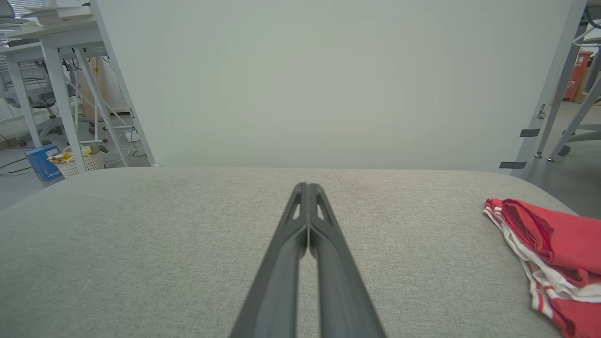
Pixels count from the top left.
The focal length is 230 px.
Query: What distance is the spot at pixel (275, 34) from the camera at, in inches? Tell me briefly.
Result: Seen from the camera, the spot at pixel (275, 34) lies at a depth of 22.8 inches.
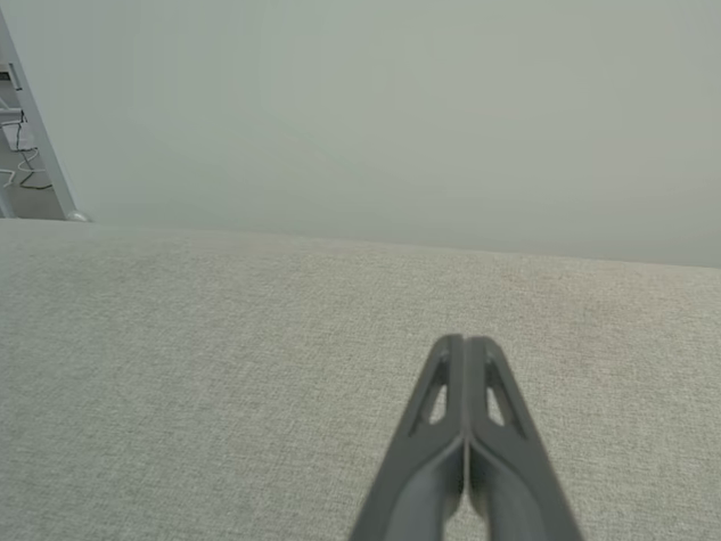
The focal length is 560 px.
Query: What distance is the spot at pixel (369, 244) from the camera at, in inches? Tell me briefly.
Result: Seen from the camera, the spot at pixel (369, 244) lies at a depth of 19.7 inches.
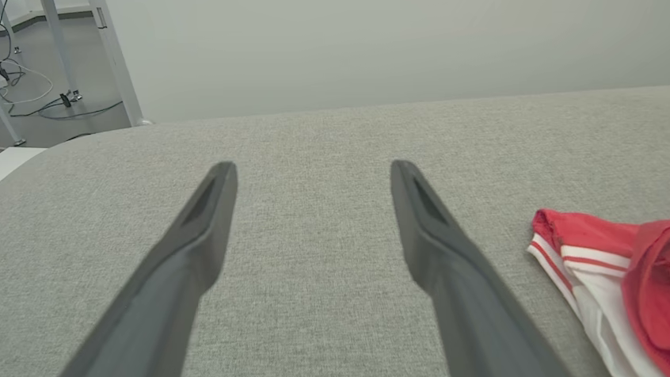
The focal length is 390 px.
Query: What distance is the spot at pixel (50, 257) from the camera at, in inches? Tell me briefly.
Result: Seen from the camera, the spot at pixel (50, 257) lies at a depth of 10.9 inches.
